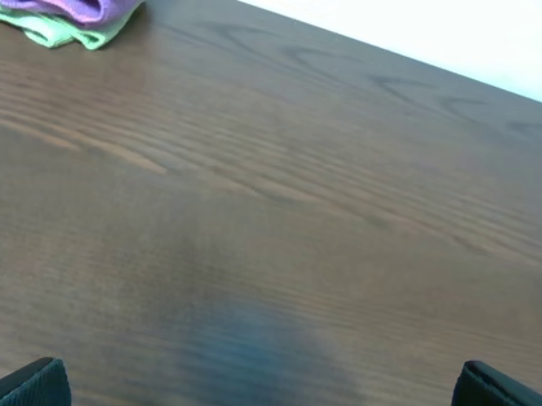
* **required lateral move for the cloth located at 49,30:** Left
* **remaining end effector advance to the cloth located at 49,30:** 0.325 meters
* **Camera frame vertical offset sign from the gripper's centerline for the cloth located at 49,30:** Up
